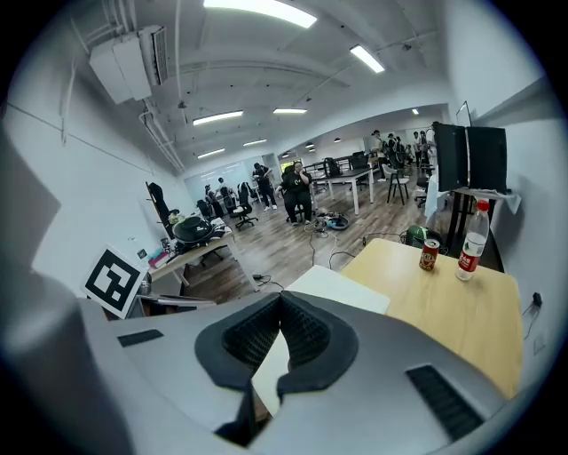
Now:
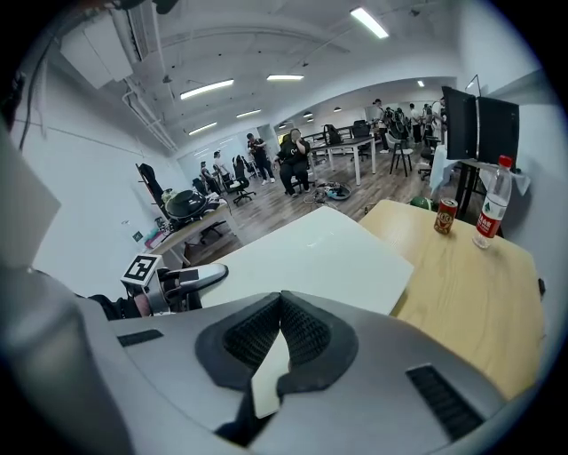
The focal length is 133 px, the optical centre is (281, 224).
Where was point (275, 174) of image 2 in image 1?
[278, 202]
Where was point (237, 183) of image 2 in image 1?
[240, 209]
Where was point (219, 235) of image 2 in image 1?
[220, 258]
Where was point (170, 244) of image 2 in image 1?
[174, 266]
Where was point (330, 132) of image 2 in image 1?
[330, 165]
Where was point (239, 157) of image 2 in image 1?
[244, 184]
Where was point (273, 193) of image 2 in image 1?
[275, 220]
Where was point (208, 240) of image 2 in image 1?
[208, 262]
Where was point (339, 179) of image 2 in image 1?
[338, 208]
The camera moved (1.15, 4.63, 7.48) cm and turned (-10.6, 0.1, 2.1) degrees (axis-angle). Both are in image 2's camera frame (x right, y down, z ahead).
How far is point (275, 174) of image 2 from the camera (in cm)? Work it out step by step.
Match in image 1: (278, 202)
Lens distortion: small
Without the rotation = (278, 202) rotated by (10.6, -0.1, -2.1) degrees = (276, 176)
Shift in y = 176 − 174 = 2 px, too small to triangulate
Depth by eye ≈ 479.8 cm
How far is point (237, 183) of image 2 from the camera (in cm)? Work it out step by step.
Match in image 1: (240, 209)
Lens distortion: small
Without the rotation = (240, 209) rotated by (10.6, -0.1, -2.1) degrees = (237, 185)
Shift in y = 185 − 183 = 2 px, too small to triangulate
Depth by eye ≈ 326.2 cm
